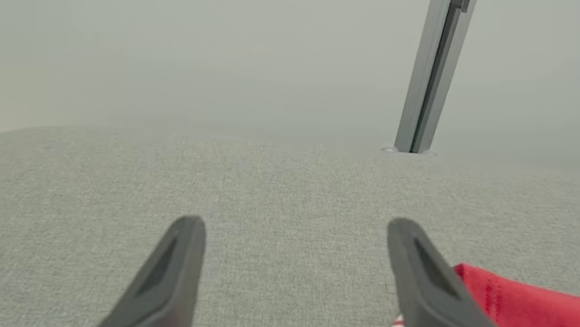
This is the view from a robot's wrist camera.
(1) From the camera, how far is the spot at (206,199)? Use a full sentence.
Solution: The depth of the spot at (206,199) is 376 millimetres.
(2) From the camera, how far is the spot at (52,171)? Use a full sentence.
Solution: The depth of the spot at (52,171) is 404 millimetres.
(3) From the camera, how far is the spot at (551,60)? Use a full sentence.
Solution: The depth of the spot at (551,60) is 745 millimetres.
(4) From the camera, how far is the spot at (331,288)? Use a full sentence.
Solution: The depth of the spot at (331,288) is 293 millimetres.
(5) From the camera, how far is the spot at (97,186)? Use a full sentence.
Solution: The depth of the spot at (97,186) is 384 millimetres.
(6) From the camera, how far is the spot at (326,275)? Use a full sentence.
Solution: The depth of the spot at (326,275) is 302 millimetres.
